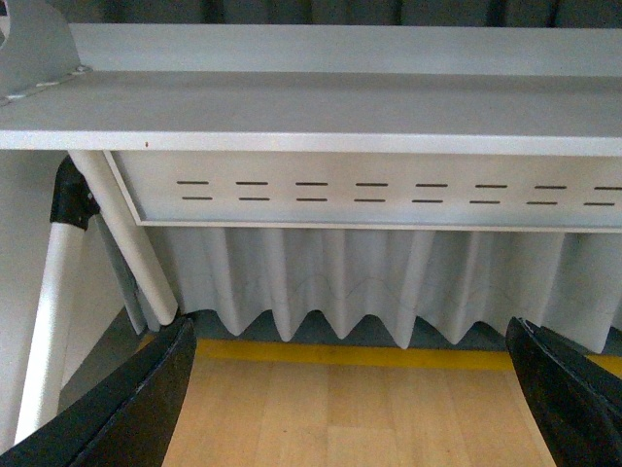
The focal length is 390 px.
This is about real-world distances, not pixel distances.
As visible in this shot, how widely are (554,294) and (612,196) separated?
0.843 feet

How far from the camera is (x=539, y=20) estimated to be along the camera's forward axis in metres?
0.498

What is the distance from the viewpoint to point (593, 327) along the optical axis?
66.4 cm

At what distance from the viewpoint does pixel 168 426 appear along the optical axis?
3.38 inches

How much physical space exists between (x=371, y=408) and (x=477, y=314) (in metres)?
0.296

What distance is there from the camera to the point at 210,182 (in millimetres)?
529

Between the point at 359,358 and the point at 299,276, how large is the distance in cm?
20.9

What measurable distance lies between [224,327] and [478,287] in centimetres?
53.1

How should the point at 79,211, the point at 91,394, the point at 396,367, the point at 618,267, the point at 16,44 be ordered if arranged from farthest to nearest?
1. the point at 396,367
2. the point at 618,267
3. the point at 79,211
4. the point at 16,44
5. the point at 91,394

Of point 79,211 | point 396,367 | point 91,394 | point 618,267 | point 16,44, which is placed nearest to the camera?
point 91,394

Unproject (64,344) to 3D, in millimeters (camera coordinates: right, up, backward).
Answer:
(-314, -135, -490)

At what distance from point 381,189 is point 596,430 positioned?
48.1 cm

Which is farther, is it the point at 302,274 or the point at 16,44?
the point at 302,274

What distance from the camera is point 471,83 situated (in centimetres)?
49.5

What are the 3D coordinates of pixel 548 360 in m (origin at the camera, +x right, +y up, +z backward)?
(0.050, -0.026, -0.082)

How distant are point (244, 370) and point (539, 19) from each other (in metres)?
0.732

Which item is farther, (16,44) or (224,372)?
(224,372)

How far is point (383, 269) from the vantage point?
0.725 meters

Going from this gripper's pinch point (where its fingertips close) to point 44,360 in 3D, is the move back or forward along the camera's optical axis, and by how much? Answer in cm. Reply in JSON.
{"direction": "forward", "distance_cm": 35.4}

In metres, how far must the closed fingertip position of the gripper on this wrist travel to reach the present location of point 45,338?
0.500

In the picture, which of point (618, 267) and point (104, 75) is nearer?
point (104, 75)

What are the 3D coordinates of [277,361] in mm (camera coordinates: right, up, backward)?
(-66, -243, -770)

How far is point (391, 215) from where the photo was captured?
0.567 metres

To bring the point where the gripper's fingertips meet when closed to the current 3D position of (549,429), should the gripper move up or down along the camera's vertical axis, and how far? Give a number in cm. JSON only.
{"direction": "down", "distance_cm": 2.0}

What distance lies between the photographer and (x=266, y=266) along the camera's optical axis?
0.751 metres

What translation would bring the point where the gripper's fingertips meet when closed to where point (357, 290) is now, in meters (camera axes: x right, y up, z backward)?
(0.080, -0.077, -0.643)

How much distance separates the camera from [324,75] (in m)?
0.515
